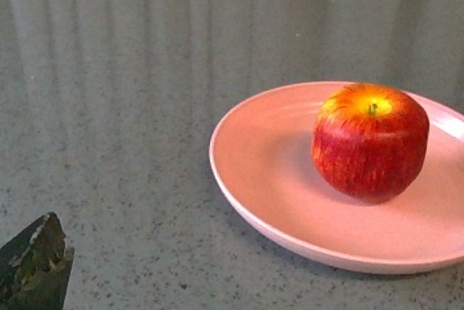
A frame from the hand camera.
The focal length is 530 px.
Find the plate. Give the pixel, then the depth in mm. (269, 169), 367 millimetres
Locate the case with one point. no case visible
